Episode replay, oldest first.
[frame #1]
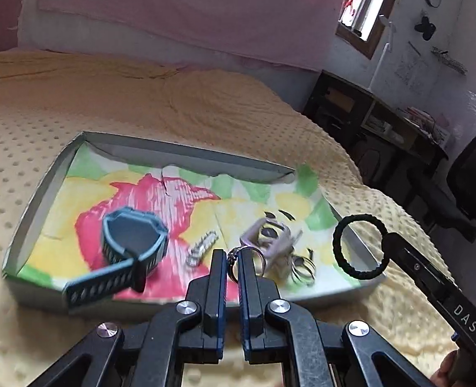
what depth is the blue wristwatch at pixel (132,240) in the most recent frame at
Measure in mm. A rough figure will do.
about 186 mm
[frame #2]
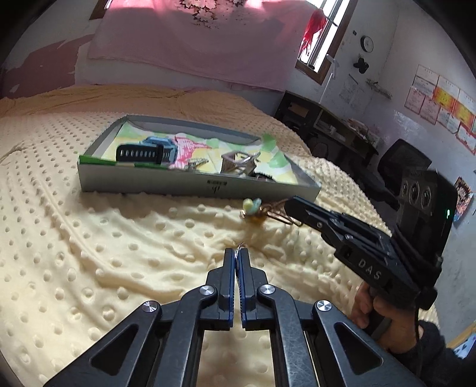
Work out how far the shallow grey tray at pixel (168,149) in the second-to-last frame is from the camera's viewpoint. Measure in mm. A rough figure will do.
about 350 mm
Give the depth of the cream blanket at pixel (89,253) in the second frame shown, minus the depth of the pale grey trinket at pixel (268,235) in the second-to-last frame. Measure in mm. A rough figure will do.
-136 mm
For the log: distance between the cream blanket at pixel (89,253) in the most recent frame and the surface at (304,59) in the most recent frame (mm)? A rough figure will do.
about 1680 mm
